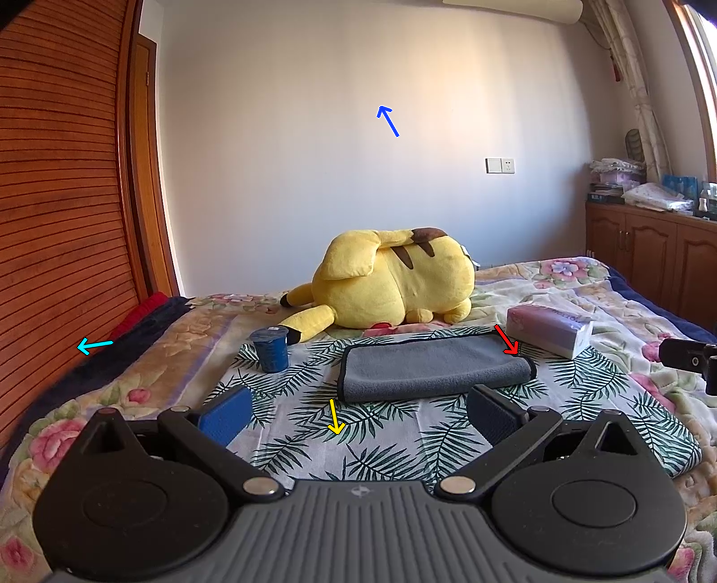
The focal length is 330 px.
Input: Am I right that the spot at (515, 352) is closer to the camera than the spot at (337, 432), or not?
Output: No.
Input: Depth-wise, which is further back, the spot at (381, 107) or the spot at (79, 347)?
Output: The spot at (381, 107).
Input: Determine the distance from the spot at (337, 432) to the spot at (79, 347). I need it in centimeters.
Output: About 61.1 centimetres.
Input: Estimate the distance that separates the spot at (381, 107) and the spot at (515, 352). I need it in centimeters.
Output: About 148.4 centimetres.
